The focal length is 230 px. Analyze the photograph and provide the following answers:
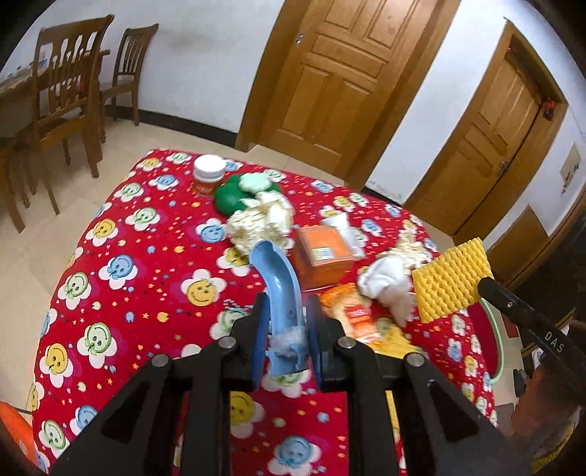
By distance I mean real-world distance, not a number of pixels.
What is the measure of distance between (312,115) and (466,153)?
1.300 m

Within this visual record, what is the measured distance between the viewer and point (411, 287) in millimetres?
233

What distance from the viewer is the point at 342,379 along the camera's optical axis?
0.062 m

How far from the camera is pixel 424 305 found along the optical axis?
0.164 m

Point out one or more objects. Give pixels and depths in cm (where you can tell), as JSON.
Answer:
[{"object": "orange wrapper", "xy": [351, 311], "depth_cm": 20.0}, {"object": "table", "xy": [121, 264], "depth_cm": 16.9}, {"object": "held net seen flat-on", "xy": [450, 280]}, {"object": "crumpled cream paper ball", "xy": [260, 220], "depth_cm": 20.5}]

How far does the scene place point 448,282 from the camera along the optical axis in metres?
0.159

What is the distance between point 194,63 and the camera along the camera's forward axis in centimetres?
109.4

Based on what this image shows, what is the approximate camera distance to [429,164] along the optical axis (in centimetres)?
129.4

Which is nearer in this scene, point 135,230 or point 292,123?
point 135,230

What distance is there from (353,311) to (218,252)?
145mm

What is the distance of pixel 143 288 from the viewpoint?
0.538ft

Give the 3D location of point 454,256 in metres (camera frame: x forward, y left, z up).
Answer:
(0.162, -0.146, -0.013)

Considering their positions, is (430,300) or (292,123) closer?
(430,300)

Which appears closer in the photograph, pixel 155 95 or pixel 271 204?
pixel 271 204

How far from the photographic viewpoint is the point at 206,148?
1430 mm

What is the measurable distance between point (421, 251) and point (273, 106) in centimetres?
158.9

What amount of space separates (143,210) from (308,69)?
1566 mm

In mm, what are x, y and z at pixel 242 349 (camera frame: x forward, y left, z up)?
(73, 17, -38)
